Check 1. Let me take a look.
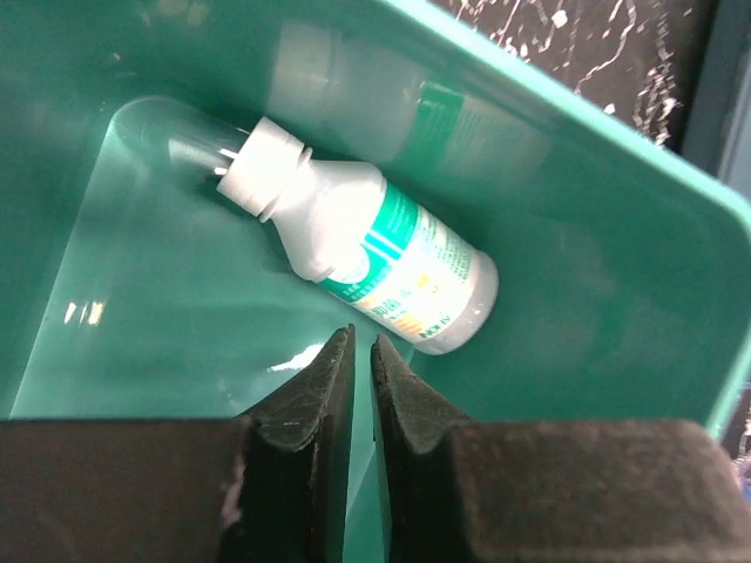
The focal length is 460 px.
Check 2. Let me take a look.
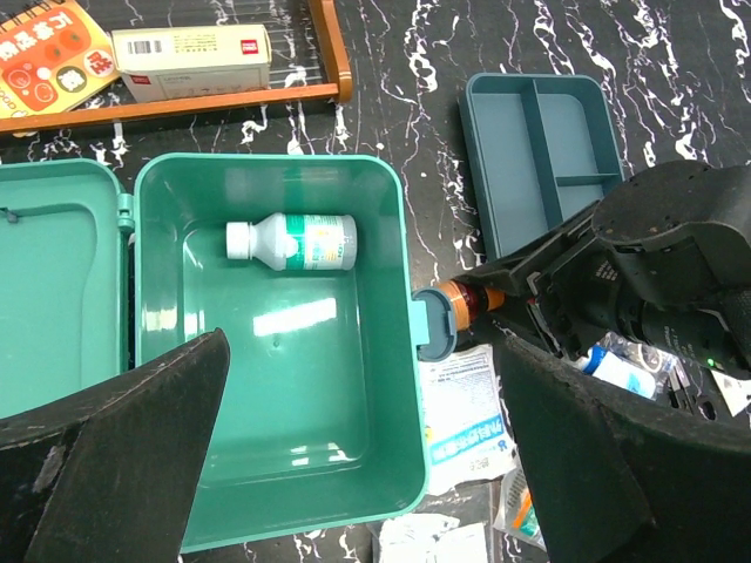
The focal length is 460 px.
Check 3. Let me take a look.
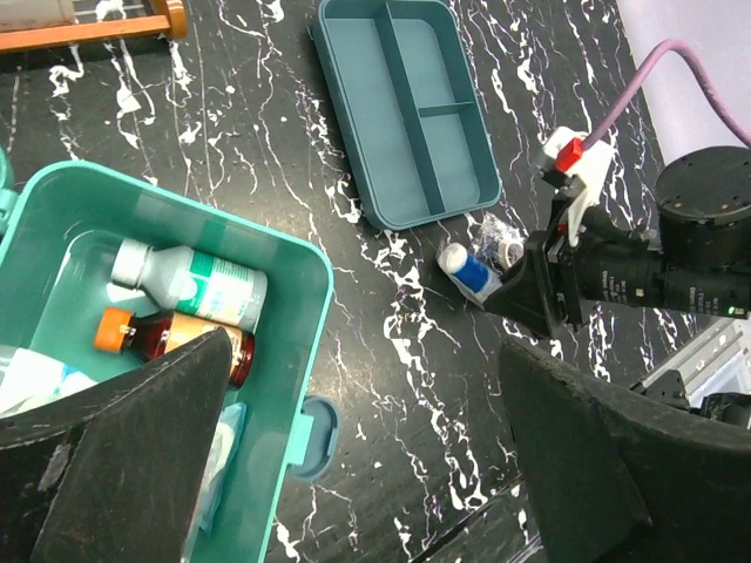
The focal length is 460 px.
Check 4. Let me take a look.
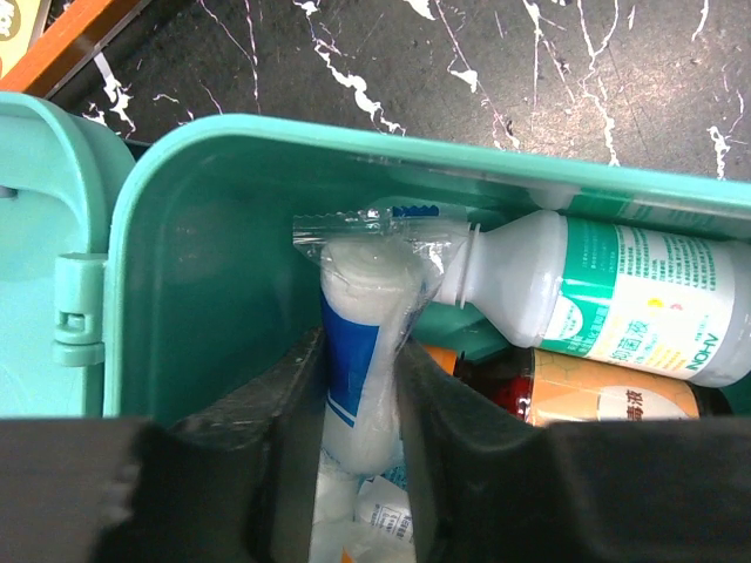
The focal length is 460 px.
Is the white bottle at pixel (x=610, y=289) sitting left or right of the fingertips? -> right
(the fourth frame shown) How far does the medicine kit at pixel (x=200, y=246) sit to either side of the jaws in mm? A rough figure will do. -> left: 33
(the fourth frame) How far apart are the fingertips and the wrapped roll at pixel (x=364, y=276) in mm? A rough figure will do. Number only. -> 40
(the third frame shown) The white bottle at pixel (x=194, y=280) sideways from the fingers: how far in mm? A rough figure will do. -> left: 114
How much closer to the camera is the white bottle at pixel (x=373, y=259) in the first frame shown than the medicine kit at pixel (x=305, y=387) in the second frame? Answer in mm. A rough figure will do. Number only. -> 229
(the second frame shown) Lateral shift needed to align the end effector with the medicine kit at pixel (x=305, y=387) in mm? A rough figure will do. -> left: 49
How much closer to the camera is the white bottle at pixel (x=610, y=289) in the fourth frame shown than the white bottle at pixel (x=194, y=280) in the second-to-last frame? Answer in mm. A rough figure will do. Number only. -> 179
